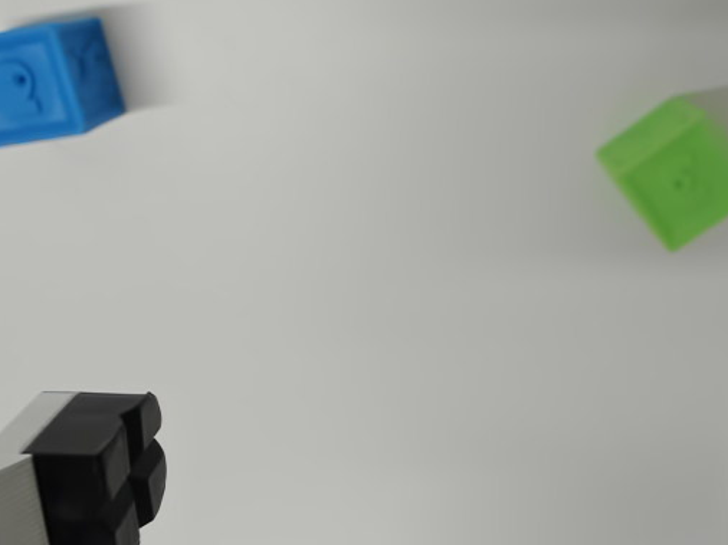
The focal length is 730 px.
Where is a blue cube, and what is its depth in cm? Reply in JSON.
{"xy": [52, 81], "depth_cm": 35.0}
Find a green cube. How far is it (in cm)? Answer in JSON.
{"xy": [676, 170], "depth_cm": 37.0}
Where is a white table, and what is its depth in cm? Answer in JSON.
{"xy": [397, 252], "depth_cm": 43.3}
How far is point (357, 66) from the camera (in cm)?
39.8
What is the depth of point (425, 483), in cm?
48.5
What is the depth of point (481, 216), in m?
0.427
